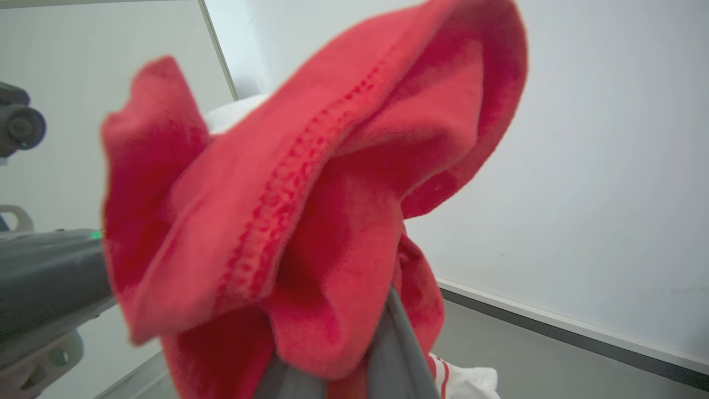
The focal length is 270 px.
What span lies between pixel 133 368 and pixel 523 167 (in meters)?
1.00

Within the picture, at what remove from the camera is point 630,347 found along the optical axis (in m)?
0.48

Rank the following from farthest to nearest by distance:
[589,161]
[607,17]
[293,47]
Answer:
1. [293,47]
2. [589,161]
3. [607,17]

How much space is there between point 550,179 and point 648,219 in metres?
0.15

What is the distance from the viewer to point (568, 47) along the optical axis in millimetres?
365

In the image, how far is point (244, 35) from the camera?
2.626 ft

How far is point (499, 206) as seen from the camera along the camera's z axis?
554mm

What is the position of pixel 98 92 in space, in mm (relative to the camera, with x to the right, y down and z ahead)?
(-503, -255, 503)

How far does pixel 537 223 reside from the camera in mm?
516

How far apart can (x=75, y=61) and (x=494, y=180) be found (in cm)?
83.6

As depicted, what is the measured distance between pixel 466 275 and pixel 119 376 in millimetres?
913

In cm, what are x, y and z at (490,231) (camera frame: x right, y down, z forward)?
(30.5, 2.1, 59.6)

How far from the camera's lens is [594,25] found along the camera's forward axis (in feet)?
1.10

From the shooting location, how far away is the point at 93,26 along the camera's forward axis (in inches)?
18.81

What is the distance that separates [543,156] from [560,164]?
2.9 centimetres

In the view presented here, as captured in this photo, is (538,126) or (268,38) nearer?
(538,126)

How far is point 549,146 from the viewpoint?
0.44 m

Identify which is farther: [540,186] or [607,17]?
[540,186]

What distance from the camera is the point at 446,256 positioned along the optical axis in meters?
0.72

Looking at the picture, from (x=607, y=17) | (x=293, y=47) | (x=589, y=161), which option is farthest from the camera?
(x=293, y=47)

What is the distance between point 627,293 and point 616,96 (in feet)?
1.14

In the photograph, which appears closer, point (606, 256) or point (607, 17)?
point (607, 17)

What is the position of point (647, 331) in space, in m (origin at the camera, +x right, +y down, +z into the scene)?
(0.545, 0.202, 0.461)
